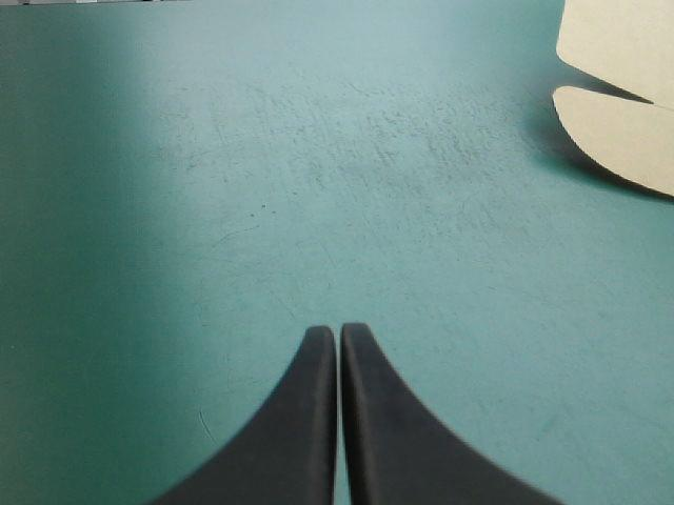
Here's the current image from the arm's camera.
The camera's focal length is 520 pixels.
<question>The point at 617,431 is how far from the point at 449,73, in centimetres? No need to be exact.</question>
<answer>42 centimetres</answer>
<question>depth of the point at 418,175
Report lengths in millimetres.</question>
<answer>452 millimetres</answer>
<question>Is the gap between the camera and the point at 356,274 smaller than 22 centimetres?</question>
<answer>no</answer>
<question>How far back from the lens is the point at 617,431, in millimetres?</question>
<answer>293 millimetres</answer>
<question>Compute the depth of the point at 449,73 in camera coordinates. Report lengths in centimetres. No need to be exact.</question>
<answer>60 centimetres</answer>
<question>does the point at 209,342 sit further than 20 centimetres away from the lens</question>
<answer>yes</answer>
